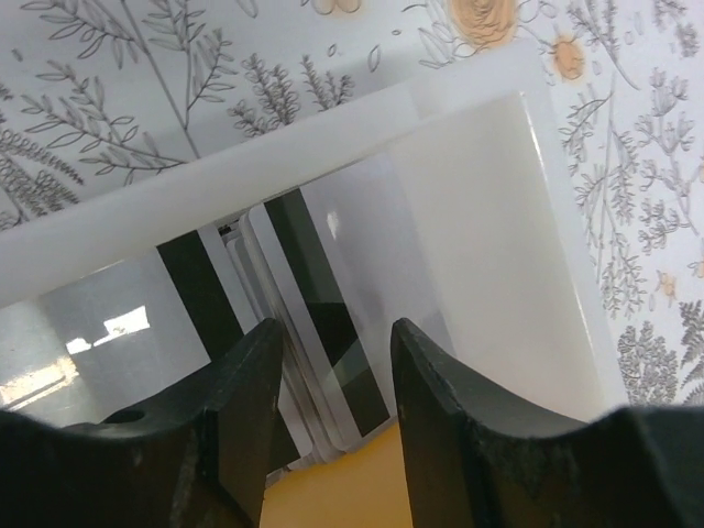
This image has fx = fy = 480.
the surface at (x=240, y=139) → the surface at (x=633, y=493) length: 150 mm.
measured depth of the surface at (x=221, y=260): 154 mm.
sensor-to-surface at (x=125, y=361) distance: 144 mm.
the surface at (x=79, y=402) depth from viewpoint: 139 mm.
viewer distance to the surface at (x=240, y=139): 158 mm.
